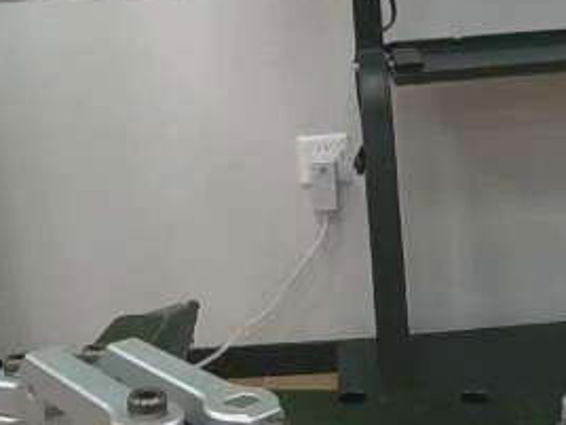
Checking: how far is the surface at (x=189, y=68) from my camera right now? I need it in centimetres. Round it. Somewhere near 133 centimetres.
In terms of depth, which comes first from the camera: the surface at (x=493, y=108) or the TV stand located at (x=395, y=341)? The TV stand located at (x=395, y=341) is nearer.
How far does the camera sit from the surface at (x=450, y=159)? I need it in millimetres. It's about 1340 millimetres away.
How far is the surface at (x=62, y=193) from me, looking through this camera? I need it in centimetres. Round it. 143 centimetres, roughly.
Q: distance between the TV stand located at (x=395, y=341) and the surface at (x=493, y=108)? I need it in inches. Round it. Straight line: 17 inches.
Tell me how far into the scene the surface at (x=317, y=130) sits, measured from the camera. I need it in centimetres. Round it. Estimated at 134 centimetres.
